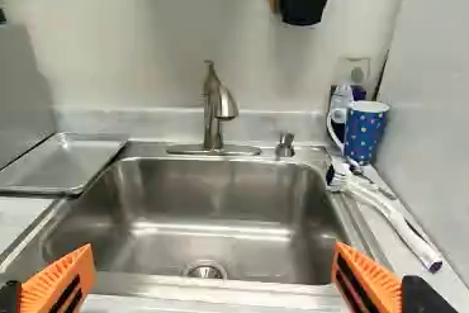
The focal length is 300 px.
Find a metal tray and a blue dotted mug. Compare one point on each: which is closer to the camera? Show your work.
Metal tray: at (60, 167), depth ≈ 77.2 cm
Blue dotted mug: at (366, 121), depth ≈ 68.2 cm
Compare the depths: 68.2 < 77.2
Closer: blue dotted mug
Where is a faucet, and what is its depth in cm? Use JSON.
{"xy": [219, 102], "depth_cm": 75.4}
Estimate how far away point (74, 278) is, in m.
0.157
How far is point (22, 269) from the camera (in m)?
0.477
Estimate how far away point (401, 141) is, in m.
0.635
